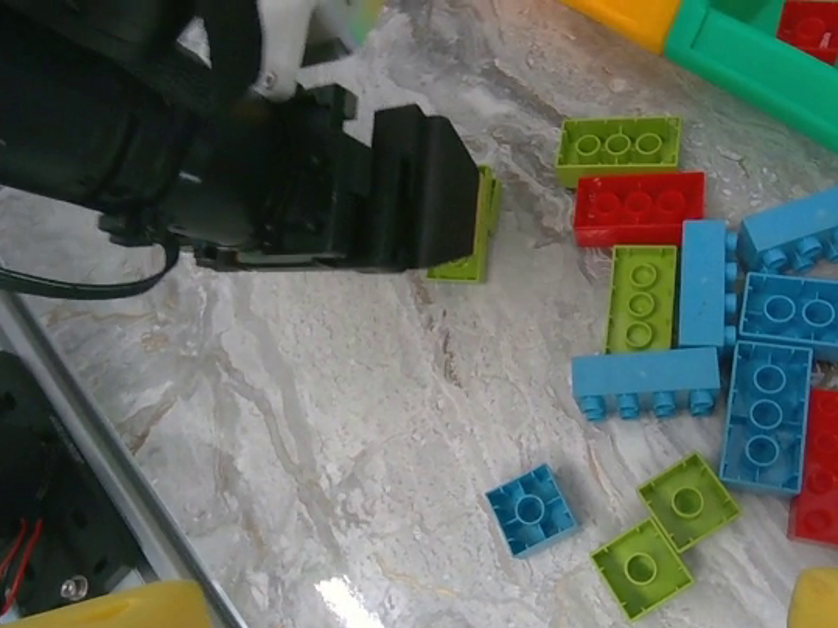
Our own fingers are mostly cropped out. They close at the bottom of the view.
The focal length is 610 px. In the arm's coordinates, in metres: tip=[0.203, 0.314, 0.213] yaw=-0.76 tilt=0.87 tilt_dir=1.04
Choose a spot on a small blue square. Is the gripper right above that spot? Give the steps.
Small blue square: at (530, 510)
Spot straight below the gripper: (612, 616)
Offset right in the image ≈ -0.031 m
Offset up in the image ≈ 0.046 m
Image right, in the arm's axes = (cos(yaw), sin(yaw)) = (cos(-0.76), sin(-0.76)) = (0.725, -0.689)
Image up, in the arm's axes = (-sin(yaw), cos(yaw)) = (0.689, 0.725)
Move = offset right × image right + offset up × image up = -0.031 × (0.725, -0.689) + 0.046 × (0.689, 0.725) = (0.009, 0.055) m
Goal = tip + move = (0.203, 0.314) + (0.009, 0.055) = (0.212, 0.369) m
Distance to move = √(0.009² + 0.055²) = 0.056 m
Lined up (within 0.02 m)? 0.056 ≥ 0.02, so no
